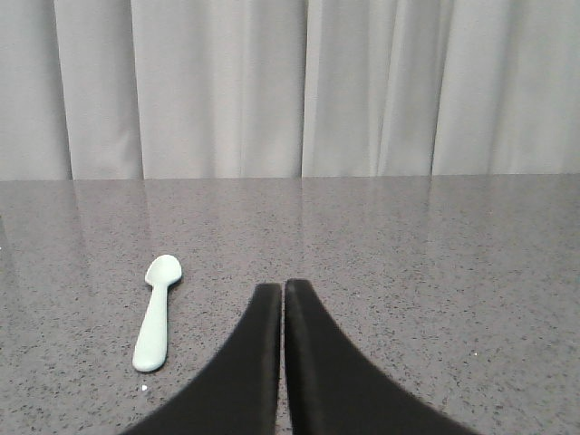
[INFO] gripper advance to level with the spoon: 26.2cm
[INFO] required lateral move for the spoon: left
